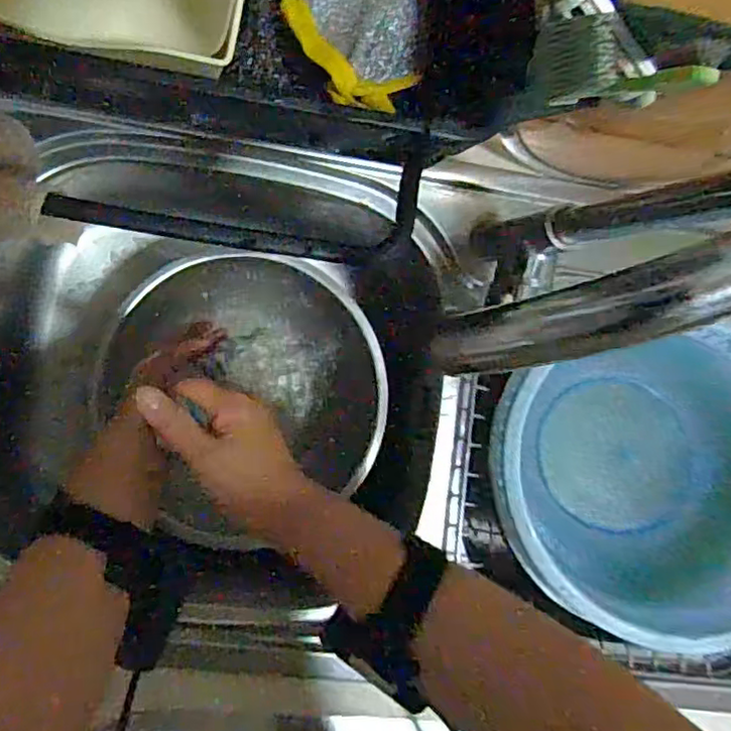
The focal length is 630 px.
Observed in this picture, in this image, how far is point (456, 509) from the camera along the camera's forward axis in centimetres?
53.9

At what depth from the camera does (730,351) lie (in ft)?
1.886

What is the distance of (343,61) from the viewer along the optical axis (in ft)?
0.861

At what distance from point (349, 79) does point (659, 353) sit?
0.429 meters

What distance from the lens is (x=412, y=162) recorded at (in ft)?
0.997

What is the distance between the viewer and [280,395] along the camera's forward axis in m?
0.633

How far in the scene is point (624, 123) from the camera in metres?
0.576

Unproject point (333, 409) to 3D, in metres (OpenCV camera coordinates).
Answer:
(-0.039, 0.035, 0.623)

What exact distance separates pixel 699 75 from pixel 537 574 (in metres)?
0.406

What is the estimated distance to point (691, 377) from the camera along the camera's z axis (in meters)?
0.594

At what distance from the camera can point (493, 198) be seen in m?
0.529

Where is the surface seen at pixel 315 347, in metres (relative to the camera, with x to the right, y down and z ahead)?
(-0.057, -0.024, 0.622)

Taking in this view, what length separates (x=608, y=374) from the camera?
61.1cm

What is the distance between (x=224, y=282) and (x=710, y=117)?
16.59 inches

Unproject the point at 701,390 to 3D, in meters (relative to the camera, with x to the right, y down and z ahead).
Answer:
(0.265, 0.010, 0.592)
